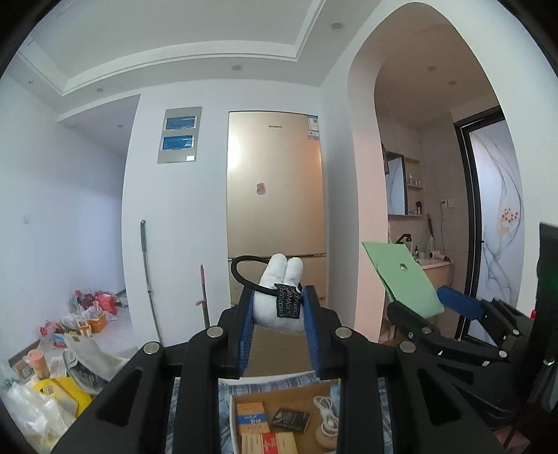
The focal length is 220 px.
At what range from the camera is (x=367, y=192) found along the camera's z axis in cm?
129.0

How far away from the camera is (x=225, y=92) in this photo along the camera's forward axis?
154.4cm

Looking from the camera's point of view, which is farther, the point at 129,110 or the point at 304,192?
the point at 129,110

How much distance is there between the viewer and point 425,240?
1.882 m

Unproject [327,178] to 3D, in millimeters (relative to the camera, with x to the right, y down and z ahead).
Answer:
(409, -476, 1711)

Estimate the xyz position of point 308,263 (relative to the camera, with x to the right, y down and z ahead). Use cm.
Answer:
(16.2, 15.1, 114.7)

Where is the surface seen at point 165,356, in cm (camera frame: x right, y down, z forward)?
(-4.2, 4.4, 6.1)

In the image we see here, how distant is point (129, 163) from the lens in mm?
1408

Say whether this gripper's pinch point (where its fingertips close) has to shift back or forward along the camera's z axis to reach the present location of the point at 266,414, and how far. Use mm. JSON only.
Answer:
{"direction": "forward", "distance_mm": 189}

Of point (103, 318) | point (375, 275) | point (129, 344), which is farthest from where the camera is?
point (103, 318)

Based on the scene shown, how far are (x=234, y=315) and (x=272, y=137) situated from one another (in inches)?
45.79

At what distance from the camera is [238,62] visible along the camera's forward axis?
1333mm

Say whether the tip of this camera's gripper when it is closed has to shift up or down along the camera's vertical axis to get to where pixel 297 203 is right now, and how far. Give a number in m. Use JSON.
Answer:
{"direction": "up", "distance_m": 0.205}

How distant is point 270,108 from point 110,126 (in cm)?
212.6

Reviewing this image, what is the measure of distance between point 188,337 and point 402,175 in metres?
2.454

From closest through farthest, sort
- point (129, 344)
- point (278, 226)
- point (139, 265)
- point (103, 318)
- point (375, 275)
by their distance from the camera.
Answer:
point (278, 226), point (375, 275), point (139, 265), point (129, 344), point (103, 318)

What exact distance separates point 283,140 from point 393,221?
1.323 metres

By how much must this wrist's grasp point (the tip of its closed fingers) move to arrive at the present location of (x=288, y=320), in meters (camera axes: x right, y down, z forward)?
(0.005, 0.009, -0.026)

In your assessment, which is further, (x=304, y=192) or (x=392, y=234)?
(x=392, y=234)

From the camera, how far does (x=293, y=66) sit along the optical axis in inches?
55.51

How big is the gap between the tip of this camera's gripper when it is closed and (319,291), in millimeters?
1090

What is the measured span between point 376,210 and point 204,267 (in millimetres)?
1294

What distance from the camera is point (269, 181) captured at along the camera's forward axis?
1.101 m

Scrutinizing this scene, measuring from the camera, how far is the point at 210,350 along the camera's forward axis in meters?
0.065

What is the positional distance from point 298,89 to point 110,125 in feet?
7.609

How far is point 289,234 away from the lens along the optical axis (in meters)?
1.125

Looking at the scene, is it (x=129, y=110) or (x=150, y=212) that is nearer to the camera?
(x=150, y=212)
